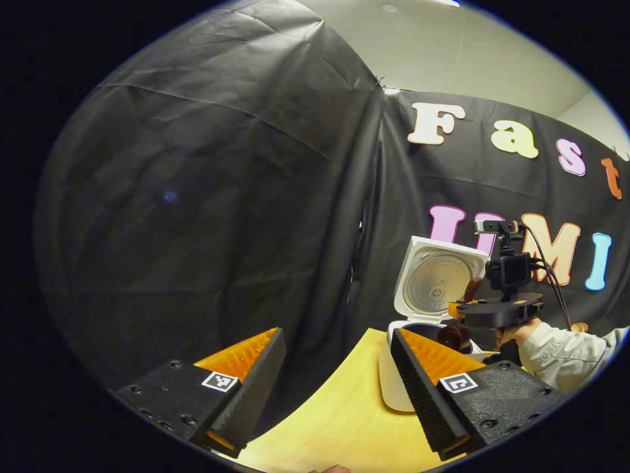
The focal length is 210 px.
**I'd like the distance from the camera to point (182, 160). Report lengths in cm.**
Approximately 25.2 cm.

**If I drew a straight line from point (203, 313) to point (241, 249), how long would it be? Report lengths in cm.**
Approximately 16.9 cm.

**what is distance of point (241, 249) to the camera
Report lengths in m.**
Approximately 0.406 m.

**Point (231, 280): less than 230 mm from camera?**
Nope.

